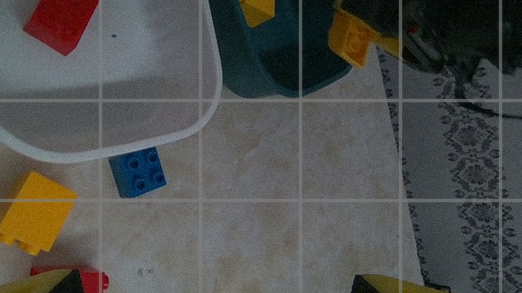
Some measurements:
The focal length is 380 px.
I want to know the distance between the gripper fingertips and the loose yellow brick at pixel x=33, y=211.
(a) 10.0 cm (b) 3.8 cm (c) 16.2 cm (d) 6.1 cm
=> c
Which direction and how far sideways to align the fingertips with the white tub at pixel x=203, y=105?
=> Left: 1.0 cm
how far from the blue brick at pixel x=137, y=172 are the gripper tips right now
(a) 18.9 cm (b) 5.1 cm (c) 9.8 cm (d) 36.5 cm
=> a
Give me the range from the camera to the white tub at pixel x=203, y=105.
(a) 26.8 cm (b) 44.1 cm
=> a
